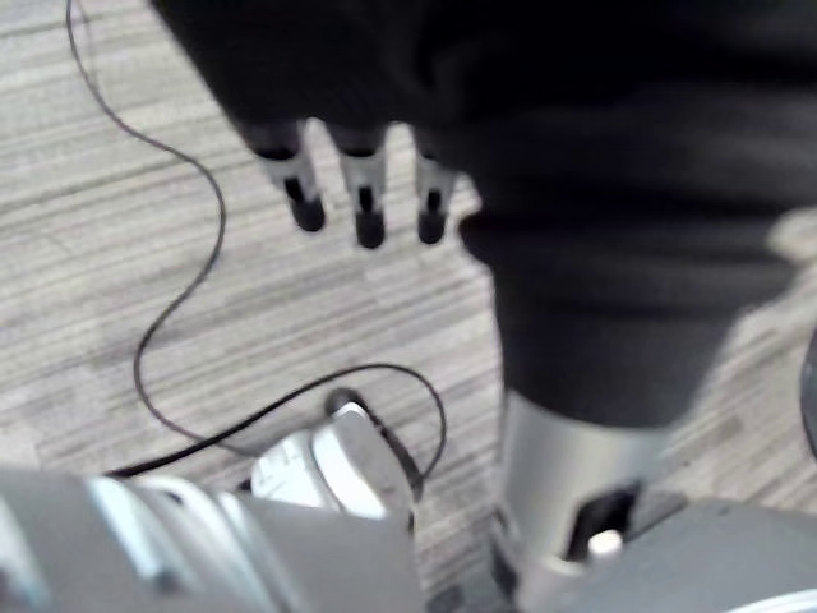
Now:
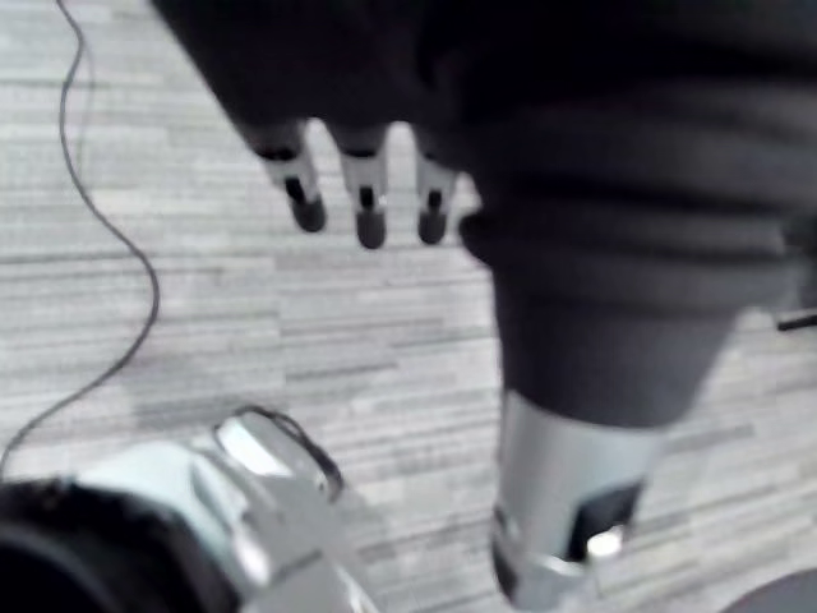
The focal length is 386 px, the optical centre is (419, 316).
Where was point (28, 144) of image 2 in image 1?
[44, 85]
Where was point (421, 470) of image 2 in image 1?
hidden
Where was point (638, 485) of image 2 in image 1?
on the gripper
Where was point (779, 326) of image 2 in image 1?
hidden
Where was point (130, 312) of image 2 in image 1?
[192, 214]
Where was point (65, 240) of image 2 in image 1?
[109, 162]
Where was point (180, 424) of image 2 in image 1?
[272, 305]
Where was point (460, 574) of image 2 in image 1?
hidden
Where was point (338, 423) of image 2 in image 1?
[415, 276]
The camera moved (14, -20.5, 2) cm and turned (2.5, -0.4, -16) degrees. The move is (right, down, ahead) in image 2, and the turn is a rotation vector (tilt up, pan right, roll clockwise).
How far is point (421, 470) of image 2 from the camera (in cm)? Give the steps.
Same point in image 1: hidden, so can't triangulate
Depth by eye ≈ 62.4 cm
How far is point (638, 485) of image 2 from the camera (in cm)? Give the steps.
Same point in image 1: it moves with the camera, so can't triangulate
Depth by eye ≈ 6.6 cm
